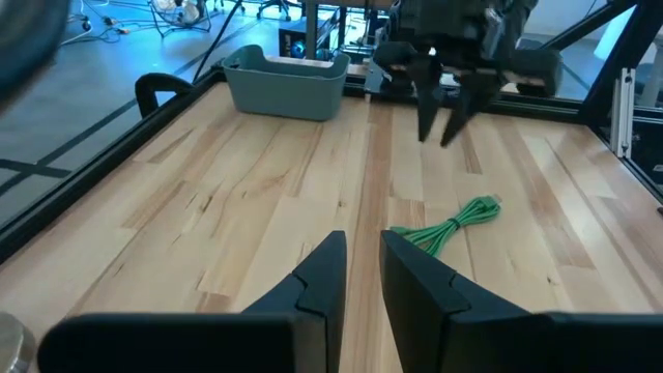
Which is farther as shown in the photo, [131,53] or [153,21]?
[153,21]

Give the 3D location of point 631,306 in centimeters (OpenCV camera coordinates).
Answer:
(28.9, 11.3, 32.3)

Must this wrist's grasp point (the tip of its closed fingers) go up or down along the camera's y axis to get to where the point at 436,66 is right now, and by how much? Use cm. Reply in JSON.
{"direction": "up", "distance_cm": 14.8}

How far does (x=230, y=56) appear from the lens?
61.0 cm

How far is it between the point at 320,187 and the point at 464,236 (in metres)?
0.187

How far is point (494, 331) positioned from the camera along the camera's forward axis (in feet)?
0.145

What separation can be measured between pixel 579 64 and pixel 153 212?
13.771 feet

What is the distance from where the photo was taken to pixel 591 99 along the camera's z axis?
24.04 inches

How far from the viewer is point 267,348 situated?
3.6 cm

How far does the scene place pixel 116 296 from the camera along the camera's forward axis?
0.992ft

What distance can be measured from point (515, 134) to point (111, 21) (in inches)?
199.37

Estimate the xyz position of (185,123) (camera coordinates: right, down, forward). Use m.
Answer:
(-0.248, -0.111, 0.562)

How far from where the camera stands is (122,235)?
1.180 feet

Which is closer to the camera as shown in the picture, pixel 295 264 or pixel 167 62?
pixel 295 264

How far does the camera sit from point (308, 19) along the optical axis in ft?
6.358

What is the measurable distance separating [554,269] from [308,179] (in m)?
0.305

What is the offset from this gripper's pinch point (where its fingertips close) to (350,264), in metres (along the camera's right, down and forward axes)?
(0.007, 0.058, 0.236)

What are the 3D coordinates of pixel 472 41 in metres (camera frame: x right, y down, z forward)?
(0.129, -0.137, 0.310)

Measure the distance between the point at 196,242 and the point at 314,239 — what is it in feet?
0.414

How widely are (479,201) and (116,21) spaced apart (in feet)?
16.793

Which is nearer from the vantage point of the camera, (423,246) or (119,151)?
(423,246)

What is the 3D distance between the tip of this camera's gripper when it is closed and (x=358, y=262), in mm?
246

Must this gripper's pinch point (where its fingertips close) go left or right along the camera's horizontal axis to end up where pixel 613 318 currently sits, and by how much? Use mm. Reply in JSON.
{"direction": "right", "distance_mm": 20}

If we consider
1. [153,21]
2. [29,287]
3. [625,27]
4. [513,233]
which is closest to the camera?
[29,287]

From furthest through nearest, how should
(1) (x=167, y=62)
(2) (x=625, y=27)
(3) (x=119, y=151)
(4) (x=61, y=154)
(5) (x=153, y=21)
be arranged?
(5) (x=153, y=21) > (1) (x=167, y=62) > (4) (x=61, y=154) > (2) (x=625, y=27) > (3) (x=119, y=151)

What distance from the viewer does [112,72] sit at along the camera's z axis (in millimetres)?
3092

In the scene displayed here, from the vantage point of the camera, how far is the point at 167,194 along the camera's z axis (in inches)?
16.43
